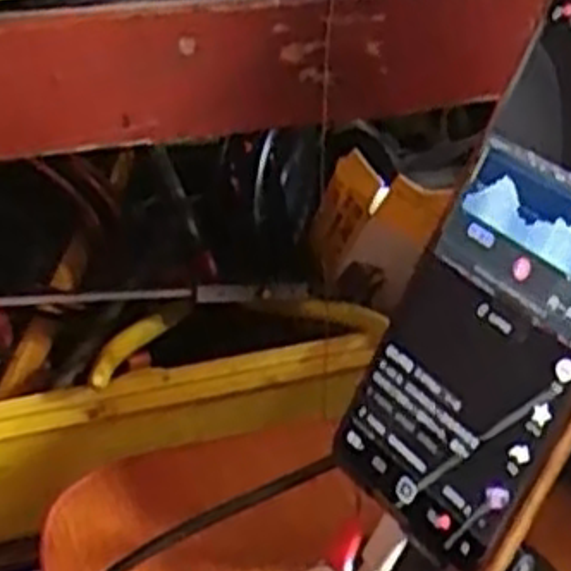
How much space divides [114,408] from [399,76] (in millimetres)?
180

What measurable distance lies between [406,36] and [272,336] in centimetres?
17.2

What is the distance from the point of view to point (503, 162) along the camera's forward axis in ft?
1.033

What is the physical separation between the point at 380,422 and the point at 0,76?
16.7cm

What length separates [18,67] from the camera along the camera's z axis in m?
0.360

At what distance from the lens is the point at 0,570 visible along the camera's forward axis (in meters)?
0.481

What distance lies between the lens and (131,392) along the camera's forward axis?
45.8cm

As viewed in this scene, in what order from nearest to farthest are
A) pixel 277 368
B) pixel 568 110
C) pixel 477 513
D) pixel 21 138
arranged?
pixel 477 513, pixel 21 138, pixel 568 110, pixel 277 368

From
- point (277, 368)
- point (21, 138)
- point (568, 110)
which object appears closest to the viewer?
point (21, 138)

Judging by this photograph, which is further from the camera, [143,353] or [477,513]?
[143,353]

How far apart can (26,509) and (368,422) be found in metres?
0.205

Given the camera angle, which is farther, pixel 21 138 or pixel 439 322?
pixel 21 138

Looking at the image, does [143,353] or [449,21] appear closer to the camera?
[449,21]

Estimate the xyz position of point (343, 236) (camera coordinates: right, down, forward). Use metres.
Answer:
(0.028, -0.023, 0.513)

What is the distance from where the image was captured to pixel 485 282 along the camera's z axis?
1.017ft

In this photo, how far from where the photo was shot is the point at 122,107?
37.4 centimetres

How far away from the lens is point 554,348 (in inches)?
11.28

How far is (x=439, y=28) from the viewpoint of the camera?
1.331 ft

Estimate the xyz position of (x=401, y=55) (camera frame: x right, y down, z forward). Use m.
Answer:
(0.044, -0.086, 0.404)

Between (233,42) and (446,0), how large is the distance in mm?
84

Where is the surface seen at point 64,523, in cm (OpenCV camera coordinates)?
(-8.2, 8.8, 40.2)

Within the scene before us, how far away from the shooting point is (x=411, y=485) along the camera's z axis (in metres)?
0.316

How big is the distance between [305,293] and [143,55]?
6.83 inches
